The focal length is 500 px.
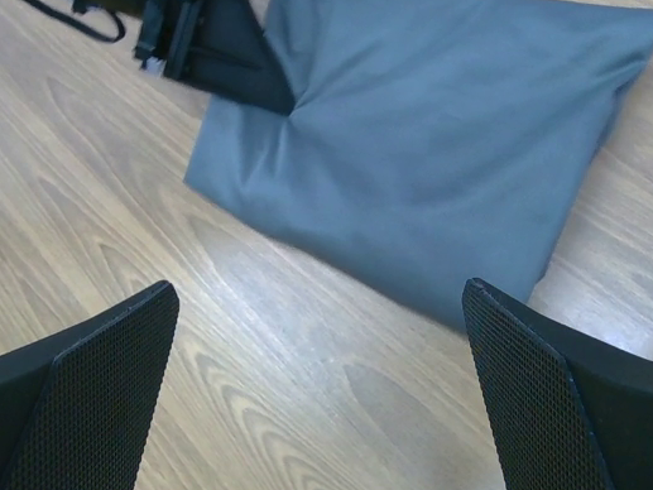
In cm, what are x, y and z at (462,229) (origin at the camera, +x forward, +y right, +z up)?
(27.6, 7.6, 0.9)

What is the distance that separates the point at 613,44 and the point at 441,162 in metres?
0.108

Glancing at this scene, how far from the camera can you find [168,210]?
1.226 ft

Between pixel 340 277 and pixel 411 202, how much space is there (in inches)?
2.63

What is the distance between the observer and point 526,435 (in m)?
0.103

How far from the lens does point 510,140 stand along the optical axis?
27.0cm

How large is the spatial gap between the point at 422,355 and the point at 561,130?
0.483 ft

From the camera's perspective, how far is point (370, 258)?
0.944 ft

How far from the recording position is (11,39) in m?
0.475

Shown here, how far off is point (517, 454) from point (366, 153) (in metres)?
0.221

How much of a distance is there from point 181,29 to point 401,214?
0.162 metres

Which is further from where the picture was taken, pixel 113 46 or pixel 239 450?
pixel 113 46

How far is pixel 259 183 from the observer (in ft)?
1.035

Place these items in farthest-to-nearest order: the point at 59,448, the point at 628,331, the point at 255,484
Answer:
1. the point at 255,484
2. the point at 628,331
3. the point at 59,448

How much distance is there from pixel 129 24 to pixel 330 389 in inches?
13.66

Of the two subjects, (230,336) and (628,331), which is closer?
(628,331)

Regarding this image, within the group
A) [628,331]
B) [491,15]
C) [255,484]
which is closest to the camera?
[628,331]

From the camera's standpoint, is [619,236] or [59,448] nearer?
[59,448]

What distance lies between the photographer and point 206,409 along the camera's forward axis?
13.24 inches

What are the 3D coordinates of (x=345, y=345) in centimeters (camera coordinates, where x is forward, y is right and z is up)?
(30.8, 1.2, -6.2)

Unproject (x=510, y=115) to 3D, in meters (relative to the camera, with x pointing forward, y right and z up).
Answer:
(0.273, 0.104, 0.073)

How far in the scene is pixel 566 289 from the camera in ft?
0.878

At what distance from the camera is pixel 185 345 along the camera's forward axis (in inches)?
13.77
